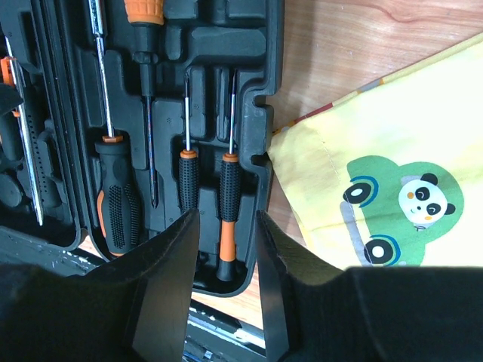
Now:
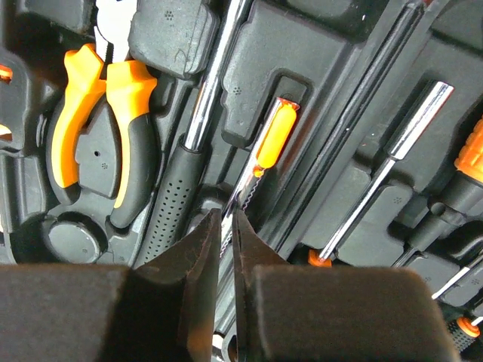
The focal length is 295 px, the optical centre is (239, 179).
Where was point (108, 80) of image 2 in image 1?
out of view
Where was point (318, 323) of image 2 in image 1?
on the gripper
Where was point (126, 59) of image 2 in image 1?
out of view
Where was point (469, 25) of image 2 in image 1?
out of view
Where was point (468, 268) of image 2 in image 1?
[187, 98]
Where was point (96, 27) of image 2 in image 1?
out of view
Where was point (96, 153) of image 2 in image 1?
out of view
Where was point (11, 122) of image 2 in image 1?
out of view
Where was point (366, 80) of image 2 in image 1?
out of view
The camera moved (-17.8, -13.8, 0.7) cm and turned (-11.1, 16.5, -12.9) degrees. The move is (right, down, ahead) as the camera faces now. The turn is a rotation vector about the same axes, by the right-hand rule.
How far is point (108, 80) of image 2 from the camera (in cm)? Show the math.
Match in image 1: out of view, so can't triangulate
Depth by eye ~ 13.0 cm
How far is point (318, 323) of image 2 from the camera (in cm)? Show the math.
Match in image 1: it moves with the camera, so can't triangulate
Depth by eye ~ 3.0 cm
